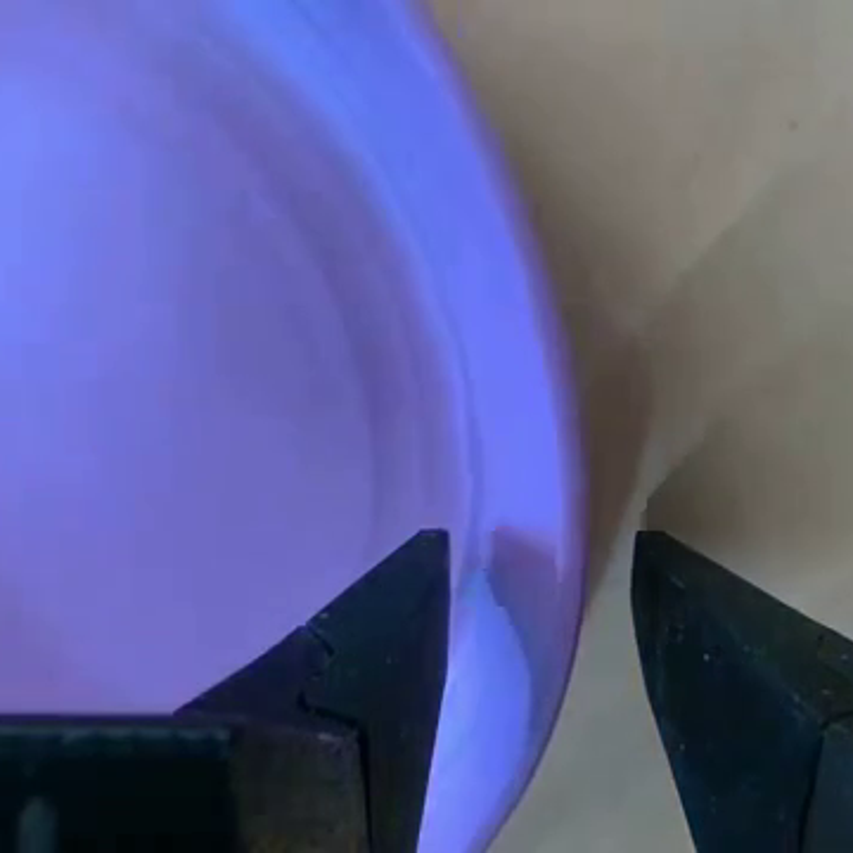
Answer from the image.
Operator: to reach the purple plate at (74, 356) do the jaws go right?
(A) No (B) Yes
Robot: (A) No
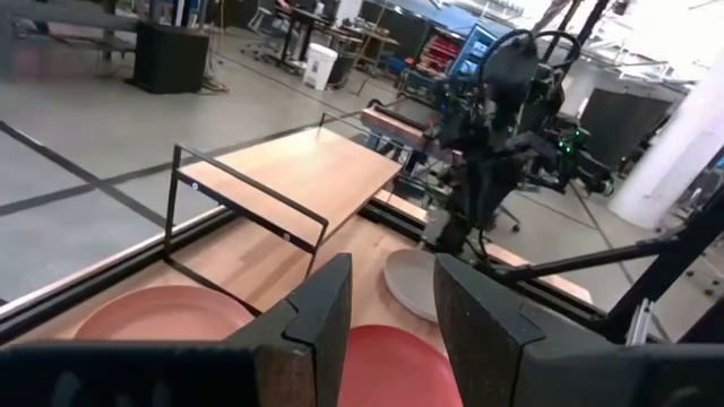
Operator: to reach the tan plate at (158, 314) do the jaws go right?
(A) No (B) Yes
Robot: (A) No
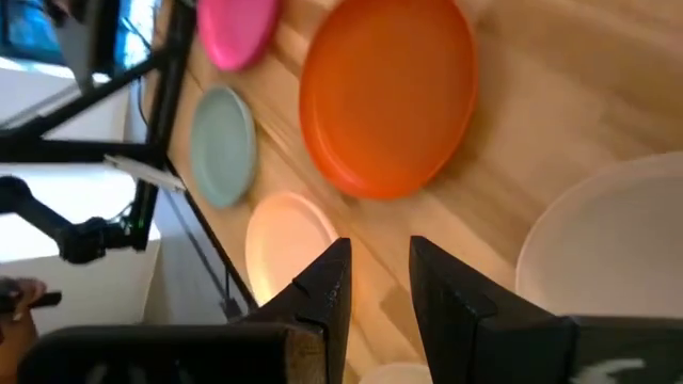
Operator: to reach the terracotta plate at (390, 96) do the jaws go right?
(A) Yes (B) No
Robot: (A) Yes
